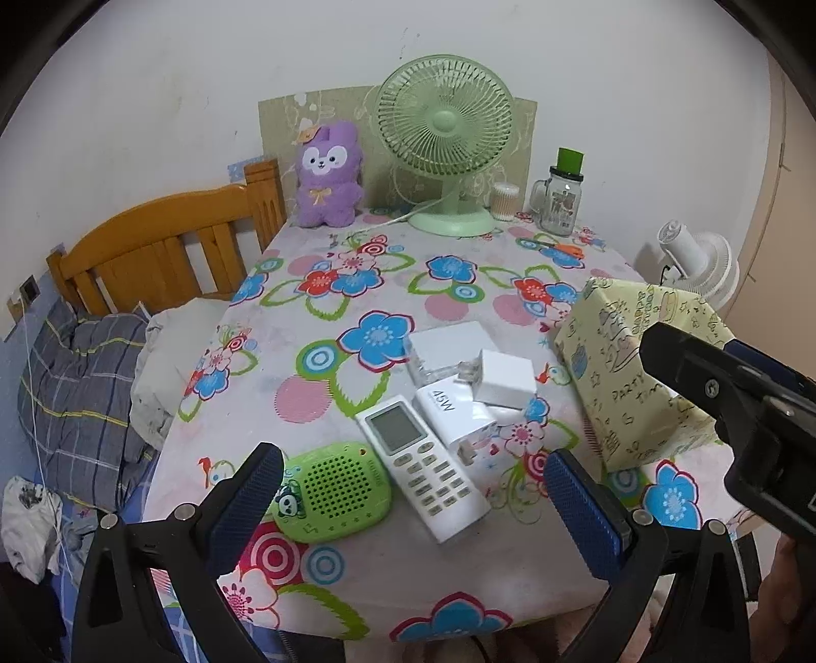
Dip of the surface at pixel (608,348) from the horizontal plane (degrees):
89
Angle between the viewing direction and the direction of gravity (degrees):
49
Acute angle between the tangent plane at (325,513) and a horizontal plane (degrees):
3
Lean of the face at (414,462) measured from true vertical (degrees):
89
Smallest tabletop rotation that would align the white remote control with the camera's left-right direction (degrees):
58
